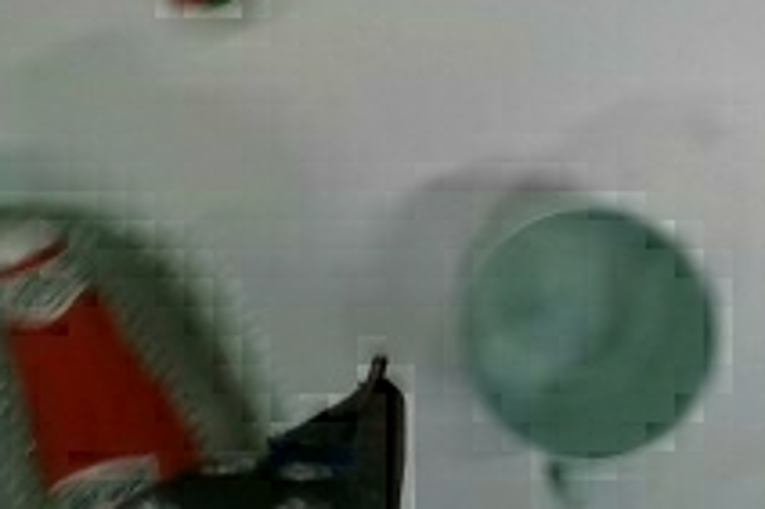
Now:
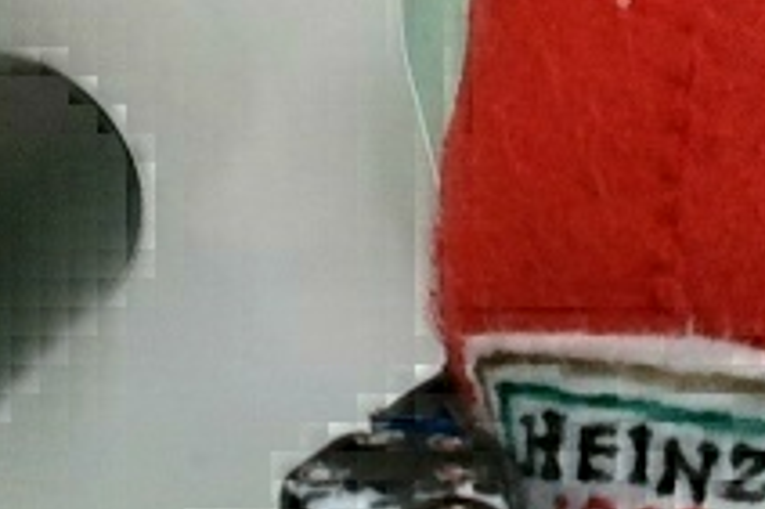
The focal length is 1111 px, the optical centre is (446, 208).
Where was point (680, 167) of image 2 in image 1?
out of view
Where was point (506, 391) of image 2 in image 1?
moved
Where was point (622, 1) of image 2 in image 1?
out of view
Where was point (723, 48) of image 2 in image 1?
out of view
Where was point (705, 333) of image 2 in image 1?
out of view
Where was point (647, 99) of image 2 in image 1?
out of view
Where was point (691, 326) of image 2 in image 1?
out of view
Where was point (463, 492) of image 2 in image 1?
on the gripper
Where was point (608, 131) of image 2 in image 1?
out of view
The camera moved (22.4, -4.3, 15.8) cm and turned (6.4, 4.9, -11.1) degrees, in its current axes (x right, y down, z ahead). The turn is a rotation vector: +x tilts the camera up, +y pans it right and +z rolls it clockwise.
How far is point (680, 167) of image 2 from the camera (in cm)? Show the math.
Same point in image 1: out of view, so can't triangulate
Depth ≈ 13.1 cm
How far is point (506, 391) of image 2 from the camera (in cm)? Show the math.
Same point in image 1: it moved, so can't triangulate
Depth ≈ 13.1 cm
